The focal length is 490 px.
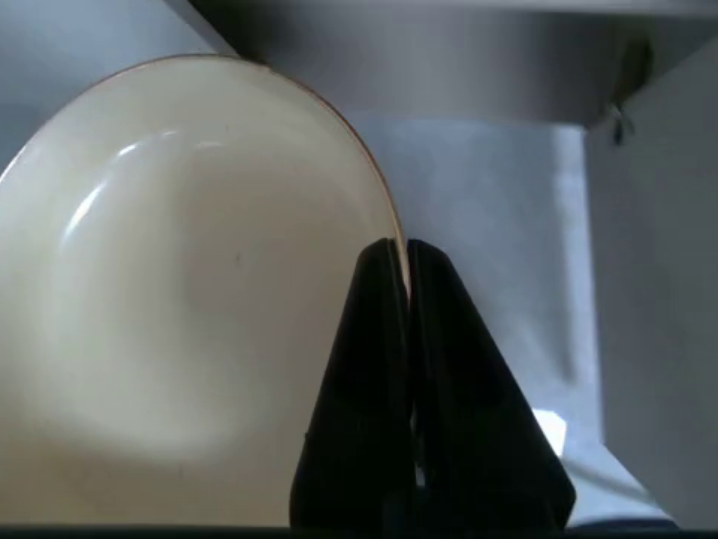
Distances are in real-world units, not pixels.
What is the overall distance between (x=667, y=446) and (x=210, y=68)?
463 millimetres

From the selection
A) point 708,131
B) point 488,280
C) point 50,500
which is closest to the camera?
point 50,500

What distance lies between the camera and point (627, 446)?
51.2cm

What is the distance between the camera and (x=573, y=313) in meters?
0.713

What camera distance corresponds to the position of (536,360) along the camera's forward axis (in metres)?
0.727

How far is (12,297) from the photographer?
0.172m

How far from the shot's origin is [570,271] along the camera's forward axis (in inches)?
27.90

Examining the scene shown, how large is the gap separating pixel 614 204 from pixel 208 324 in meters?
0.428

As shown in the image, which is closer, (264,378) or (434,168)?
(264,378)

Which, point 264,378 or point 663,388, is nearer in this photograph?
point 264,378

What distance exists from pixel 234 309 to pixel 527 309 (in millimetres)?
618

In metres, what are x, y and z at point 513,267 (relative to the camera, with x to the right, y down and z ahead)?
(0.228, -0.003, 0.721)

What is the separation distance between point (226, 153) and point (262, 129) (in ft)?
0.059

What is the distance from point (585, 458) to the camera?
72.7 centimetres

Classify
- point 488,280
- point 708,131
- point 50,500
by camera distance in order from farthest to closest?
1. point 488,280
2. point 708,131
3. point 50,500

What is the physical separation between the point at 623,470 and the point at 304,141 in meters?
0.769

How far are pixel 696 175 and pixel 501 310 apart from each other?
42.3 centimetres

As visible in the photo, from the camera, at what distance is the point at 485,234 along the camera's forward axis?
0.723 metres

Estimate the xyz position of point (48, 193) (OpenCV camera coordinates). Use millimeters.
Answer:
(-109, -27, 174)

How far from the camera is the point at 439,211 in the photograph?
0.733 m

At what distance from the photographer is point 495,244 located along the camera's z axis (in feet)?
2.369

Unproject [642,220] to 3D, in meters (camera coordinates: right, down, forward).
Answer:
(0.243, -0.042, 0.416)

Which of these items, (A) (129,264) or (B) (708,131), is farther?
(B) (708,131)
